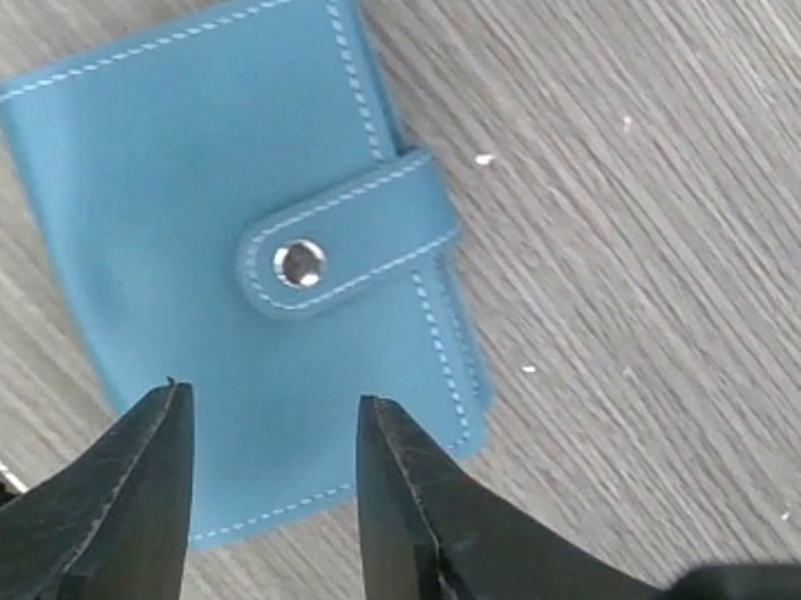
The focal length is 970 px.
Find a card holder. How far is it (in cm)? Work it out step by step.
Position in the image: (242, 209)
Opposite edges: (173, 22), (351, 496)
Apparent span = √((351 - 173)² + (496 - 22)²) = 506 px
Physical span ≈ 10.3 cm
Depth = focal length · physical span / apparent span = 970 · 10.3 / 506 = 19.7 cm
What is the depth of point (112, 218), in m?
0.19
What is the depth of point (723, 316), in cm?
22.6
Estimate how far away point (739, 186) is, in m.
0.22
